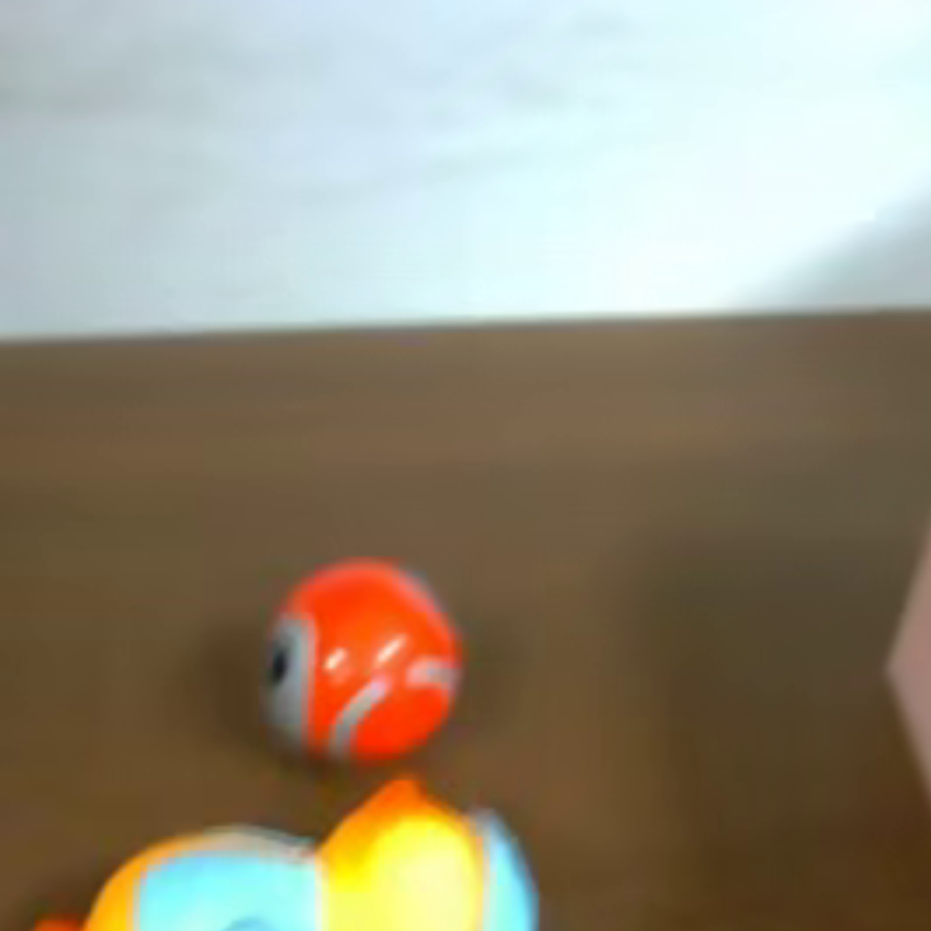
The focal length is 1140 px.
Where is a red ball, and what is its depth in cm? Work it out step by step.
Position in the image: (362, 673)
Endpoints: (364, 561), (364, 757)
Size in the image = 757 − 561 = 196 px
Actual size ≈ 5.7 cm
Distance = focal length × actual size / size in the image = 1140 × 5.7 / 196 = 33.2 cm
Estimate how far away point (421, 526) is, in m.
0.452
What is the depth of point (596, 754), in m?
0.350
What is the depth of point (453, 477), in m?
0.482
